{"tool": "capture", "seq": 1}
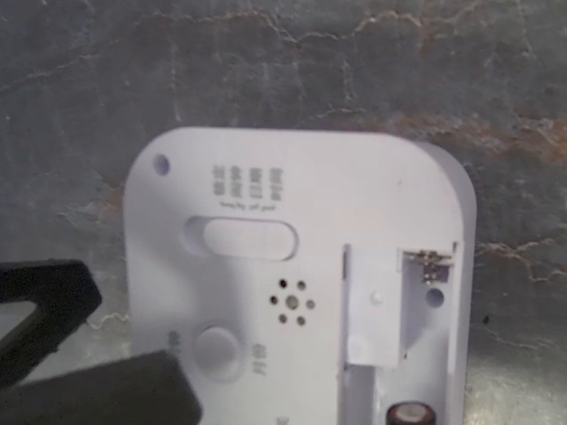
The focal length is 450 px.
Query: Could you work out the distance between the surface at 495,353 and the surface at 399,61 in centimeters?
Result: Around 8.4 cm.
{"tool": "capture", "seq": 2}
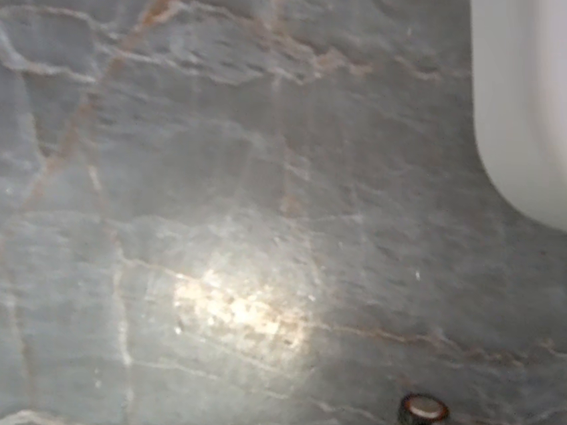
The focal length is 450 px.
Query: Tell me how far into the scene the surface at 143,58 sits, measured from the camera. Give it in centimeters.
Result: Around 9.5 cm.
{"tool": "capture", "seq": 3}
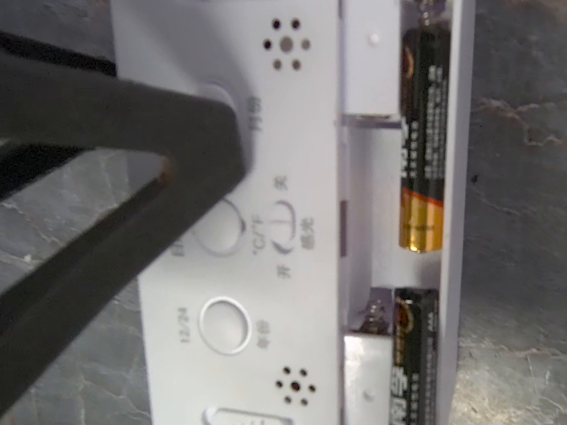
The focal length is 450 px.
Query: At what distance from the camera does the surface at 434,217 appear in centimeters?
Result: Around 8.9 cm.
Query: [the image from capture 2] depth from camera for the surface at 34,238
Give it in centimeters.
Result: Around 10.5 cm.
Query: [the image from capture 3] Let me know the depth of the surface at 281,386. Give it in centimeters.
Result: Around 10.8 cm.
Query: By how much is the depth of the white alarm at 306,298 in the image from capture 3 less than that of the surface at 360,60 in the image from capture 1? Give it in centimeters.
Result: 3.0 cm.
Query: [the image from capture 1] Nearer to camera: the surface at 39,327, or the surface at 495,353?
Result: The surface at 495,353.
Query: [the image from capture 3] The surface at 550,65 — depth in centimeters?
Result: Around 11.5 cm.
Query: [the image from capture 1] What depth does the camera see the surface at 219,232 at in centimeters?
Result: Around 10.1 cm.
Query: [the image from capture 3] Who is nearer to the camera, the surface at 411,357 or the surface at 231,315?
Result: The surface at 411,357.
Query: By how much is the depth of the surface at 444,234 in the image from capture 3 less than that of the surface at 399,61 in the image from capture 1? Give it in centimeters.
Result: 3.9 cm.
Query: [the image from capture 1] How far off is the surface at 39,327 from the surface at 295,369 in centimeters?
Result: Around 8.1 cm.
